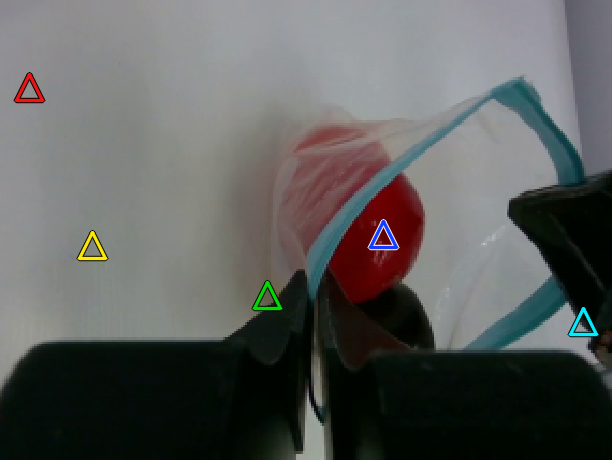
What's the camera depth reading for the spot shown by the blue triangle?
Roughly 17.2 cm.
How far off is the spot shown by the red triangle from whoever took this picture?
I'd estimate 21.2 cm.
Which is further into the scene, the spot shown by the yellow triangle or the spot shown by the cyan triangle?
Probably the spot shown by the yellow triangle.
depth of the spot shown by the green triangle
That's 27.9 cm.
